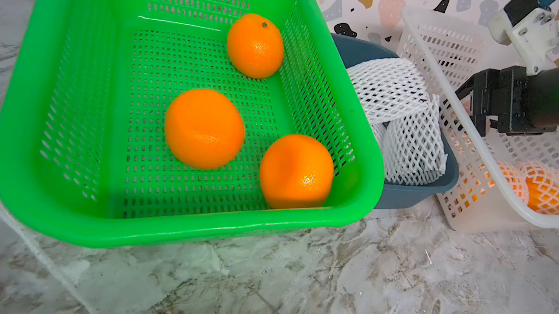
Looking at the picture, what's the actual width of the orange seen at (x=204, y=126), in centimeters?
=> around 7.2 centimeters
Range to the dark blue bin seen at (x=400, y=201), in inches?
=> around 12.0 inches
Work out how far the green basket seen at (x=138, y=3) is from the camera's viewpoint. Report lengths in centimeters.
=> around 34.9 centimeters
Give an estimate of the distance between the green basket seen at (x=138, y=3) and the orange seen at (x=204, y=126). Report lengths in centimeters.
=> around 22.7 centimeters
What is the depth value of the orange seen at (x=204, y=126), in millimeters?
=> around 248 millimeters
